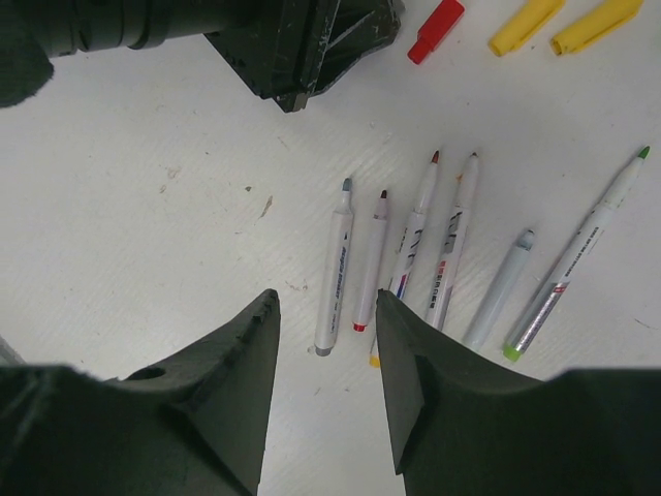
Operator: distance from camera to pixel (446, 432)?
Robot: 2.4 inches
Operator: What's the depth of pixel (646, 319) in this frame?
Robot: 8.9 inches
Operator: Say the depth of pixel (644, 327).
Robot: 8.9 inches
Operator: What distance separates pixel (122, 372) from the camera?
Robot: 11.8 inches
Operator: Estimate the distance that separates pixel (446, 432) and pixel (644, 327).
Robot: 9.1 inches
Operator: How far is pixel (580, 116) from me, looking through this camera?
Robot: 8.4 inches
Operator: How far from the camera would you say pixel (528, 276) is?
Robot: 9.1 inches
